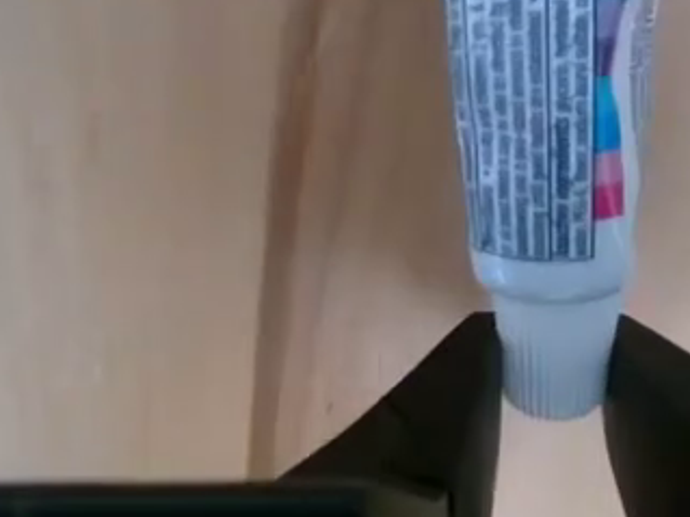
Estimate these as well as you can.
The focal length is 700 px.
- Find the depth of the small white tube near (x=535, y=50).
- 7.3 cm
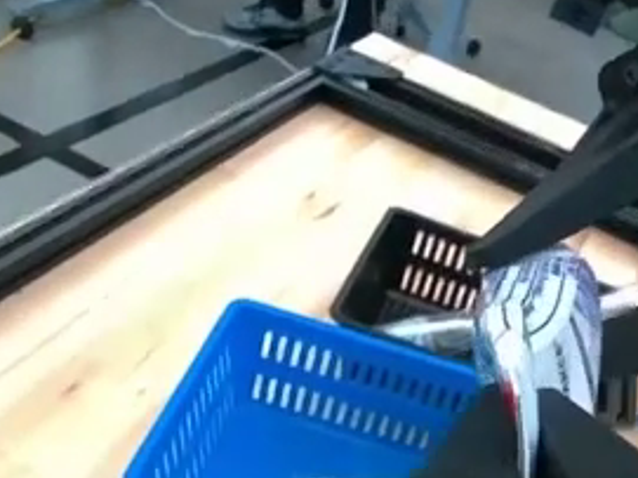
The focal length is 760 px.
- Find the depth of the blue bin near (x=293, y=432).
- 36.6 cm
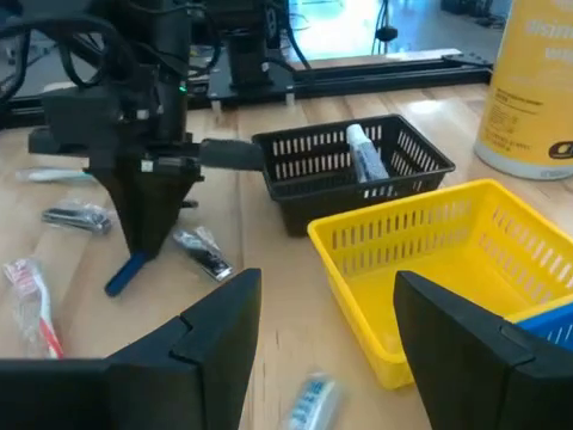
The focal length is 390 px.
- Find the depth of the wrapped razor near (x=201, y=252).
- 31.8 cm
